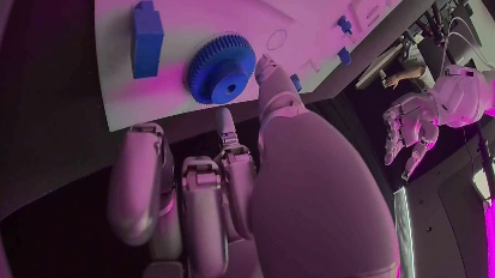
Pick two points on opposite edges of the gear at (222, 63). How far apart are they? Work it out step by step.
Physical span ≈ 5.6 cm
Edge pixels: (203, 103), (237, 35)
Span in pixels = √((237 - 203)² + (103 - 35)²) = 76 px
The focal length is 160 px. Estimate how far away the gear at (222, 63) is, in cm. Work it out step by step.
Distance = focal length · physical span / span in pixels = 160 · 5.6 / 76 = 11.8 cm
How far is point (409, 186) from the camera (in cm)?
190.0
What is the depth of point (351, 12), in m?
0.176
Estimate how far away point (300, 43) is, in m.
0.181
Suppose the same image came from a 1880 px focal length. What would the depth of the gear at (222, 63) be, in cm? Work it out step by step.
Distance = focal length · physical span / span in pixels = 1880 · 5.6 / 76 = 138.5 cm
